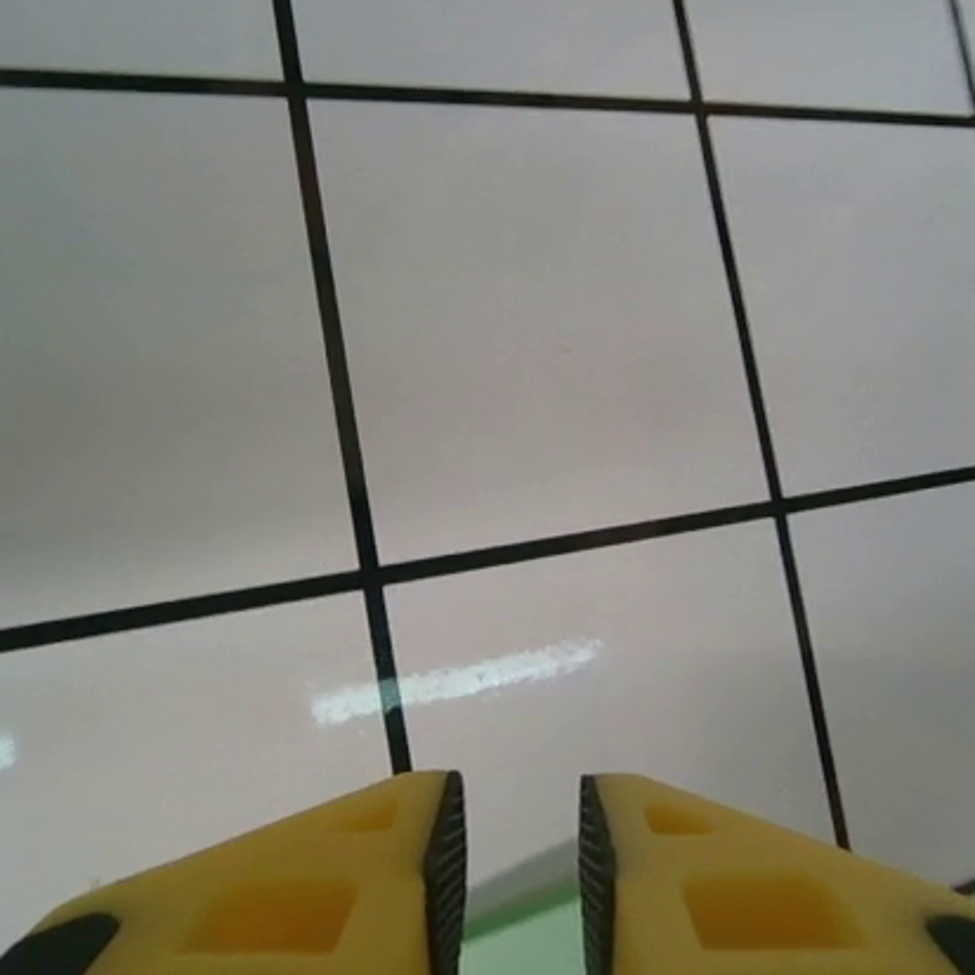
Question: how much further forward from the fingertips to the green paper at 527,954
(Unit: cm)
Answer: About 5.2 cm

